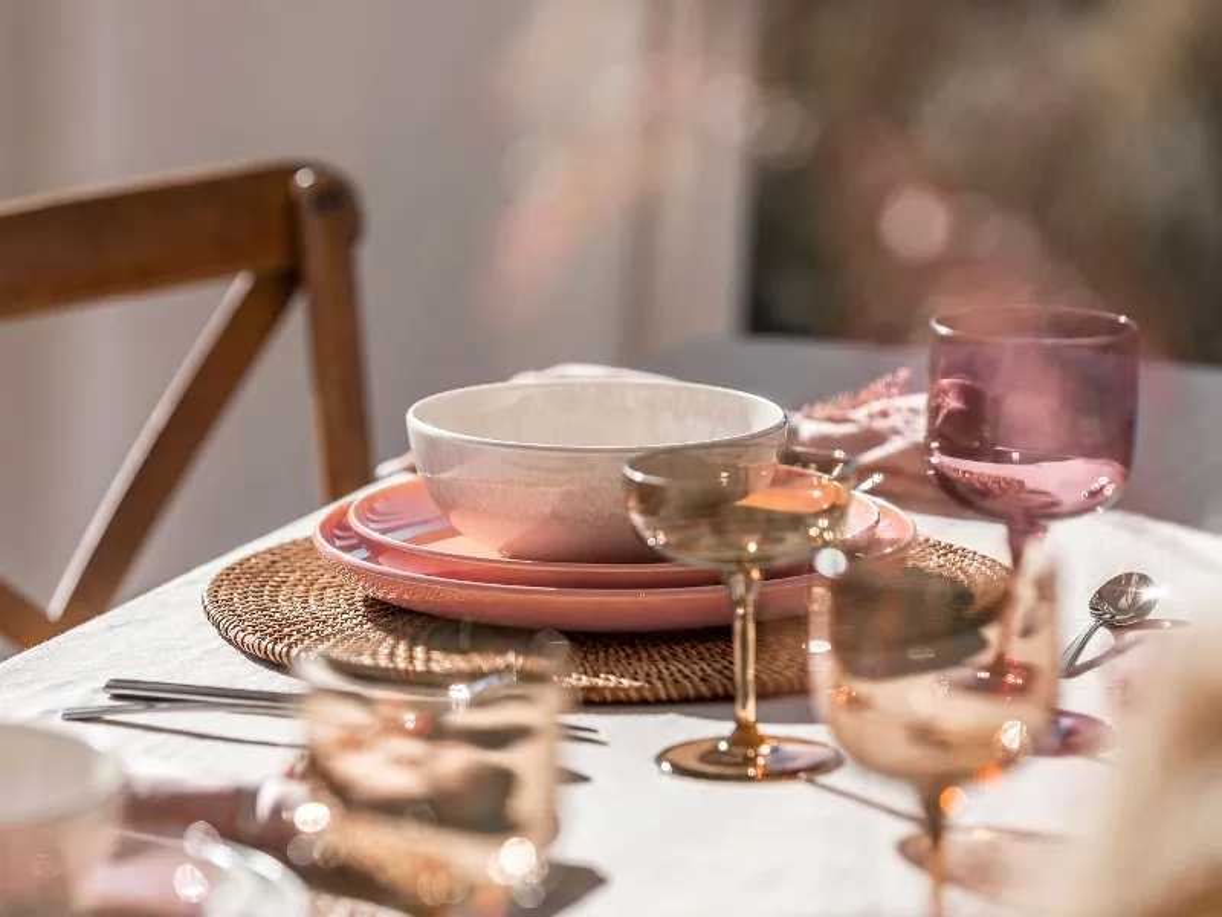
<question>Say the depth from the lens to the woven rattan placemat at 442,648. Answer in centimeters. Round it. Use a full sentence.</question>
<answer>The woven rattan placemat at 442,648 lies at roughly 115cm from the camera.</answer>
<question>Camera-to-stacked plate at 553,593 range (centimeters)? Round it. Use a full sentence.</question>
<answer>The stacked plate at 553,593 lies at roughly 117cm from the camera.</answer>
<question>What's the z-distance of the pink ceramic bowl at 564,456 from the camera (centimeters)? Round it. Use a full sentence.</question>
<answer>Along the camera's viewing axis, the pink ceramic bowl at 564,456 is 121cm out.</answer>
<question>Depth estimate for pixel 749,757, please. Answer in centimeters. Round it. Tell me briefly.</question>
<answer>Pixel 749,757 is at a depth of 106cm.</answer>
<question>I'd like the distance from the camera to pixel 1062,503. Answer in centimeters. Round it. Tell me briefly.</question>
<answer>Pixel 1062,503 appears at a camera distance of 121cm.</answer>
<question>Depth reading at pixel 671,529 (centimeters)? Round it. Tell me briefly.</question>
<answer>In this image, the depth of pixel 671,529 is roughly 107cm.</answer>
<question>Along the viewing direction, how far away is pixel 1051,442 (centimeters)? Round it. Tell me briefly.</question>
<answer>Pixel 1051,442 is at a depth of 121cm.</answer>
